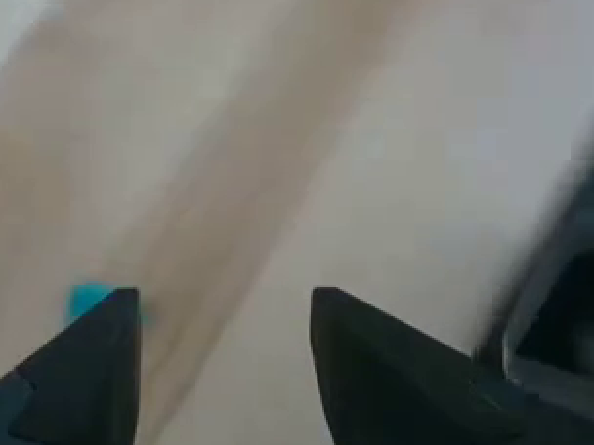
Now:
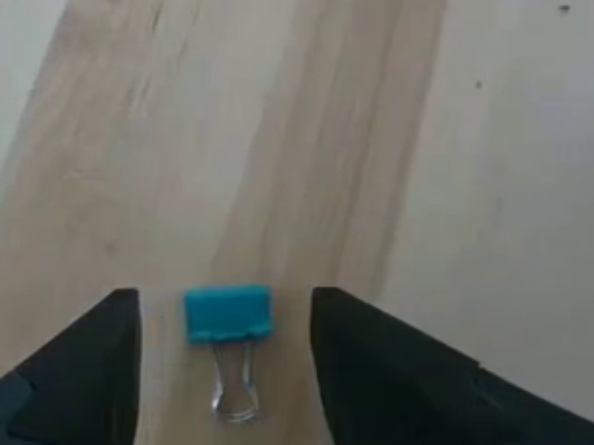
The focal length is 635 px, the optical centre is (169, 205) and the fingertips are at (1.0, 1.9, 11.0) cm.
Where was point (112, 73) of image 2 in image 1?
[66, 78]
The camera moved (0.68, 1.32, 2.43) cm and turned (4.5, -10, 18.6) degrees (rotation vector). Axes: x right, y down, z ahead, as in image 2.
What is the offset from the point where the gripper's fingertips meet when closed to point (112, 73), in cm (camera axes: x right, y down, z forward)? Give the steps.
Match in image 1: (66, 78)
Lens distortion: small
With the camera's turn undone = (66, 78) rotated by (-4.5, 10, -18.6) degrees = (150, 151)
Parallax in y = 151 - 73 = 78 px
Pixels from centre = 151 - 205 = -54 px
Depth = (focal length · move down - pixels from centre · move ahead) / parallax = (635 · 1.32 - (-54) · 2.43) / 78 = (838.2 - (-131.22)) / 78 = 969.42 / 78 = 12.4 cm
Right of the camera = (x - centre x) · depth / focal length = (112 - 169) · 12.4 / 635 = -1.1 cm
Down from the camera = (y - centre y) · depth / focal length = (73 - 205) · 12.4 / 635 = -2.6 cm
From the fingertips = (right, down, depth) - fingertips = (-1.1, -2.6, 12.4) - (1.0, 1.9, 11.0) = (-2.1, -4.5, 1.4) cm
Between the fingers? no
